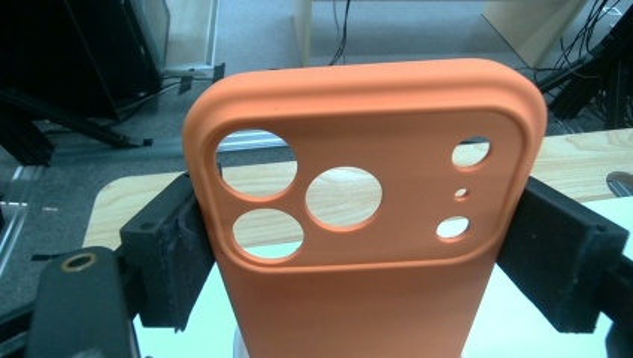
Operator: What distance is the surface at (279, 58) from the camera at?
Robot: about 164.5 cm
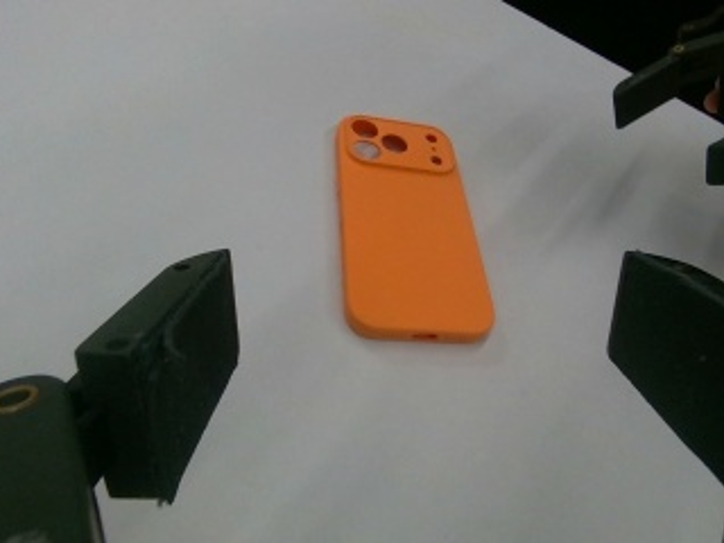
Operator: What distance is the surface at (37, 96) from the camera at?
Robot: about 27.6 cm
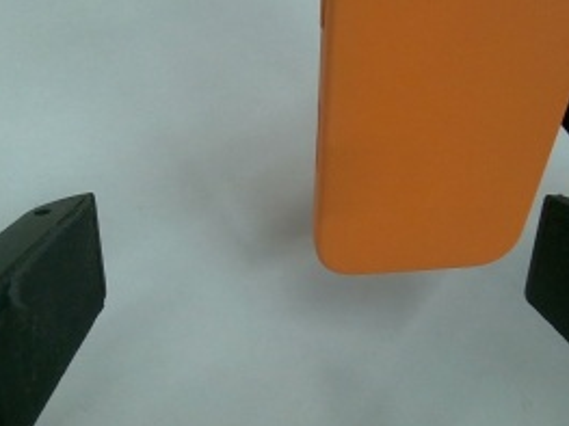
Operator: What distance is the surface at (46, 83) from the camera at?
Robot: about 17.8 cm
